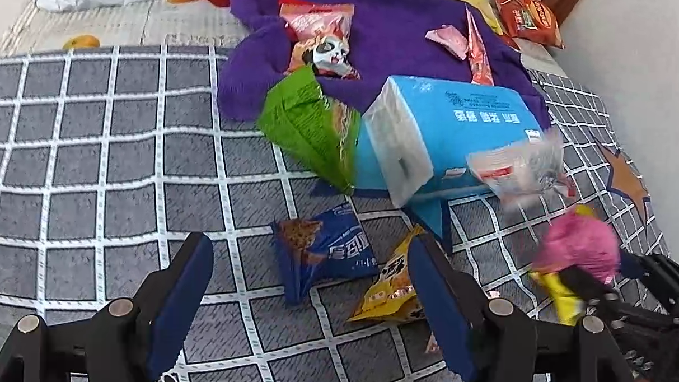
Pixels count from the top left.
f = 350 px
Is the width of the green packet at [311, 125] larger than 2 cm?
[a] No
[b] Yes
Answer: [b] Yes
depth check: moving the purple towel at [395, 24] to the green packet at [311, 125], does it go closer to the camera or farther from it?
[a] farther
[b] closer
Answer: [b] closer
For the panda-print snack at [328, 52], the stationary target, which direction must the orange packet at [527, 18] be moved horizontally in the image?
[a] left
[b] right
Answer: [a] left
To land on the green packet at [311, 125], should the panda-print snack at [328, 52] move up or down on screen?
[a] up
[b] down
Answer: [b] down
Taking the orange packet at [527, 18] as the fixed target, in which direction, right or left, must the green packet at [311, 125] travel within the frame?
[a] left
[b] right
Answer: [b] right
Where the orange packet at [527, 18] currently is, that's where the purple towel at [395, 24] should go; what's the move in the camera's left/right, up/down and forward/back directions?
[a] 32.8 cm to the right, 10.3 cm down and 14.7 cm forward
[b] 32.8 cm to the left, 10.3 cm down and 14.7 cm forward
[c] 32.8 cm to the right, 10.3 cm up and 14.7 cm forward
[d] 32.8 cm to the left, 10.3 cm up and 14.7 cm forward
Answer: [c] 32.8 cm to the right, 10.3 cm up and 14.7 cm forward
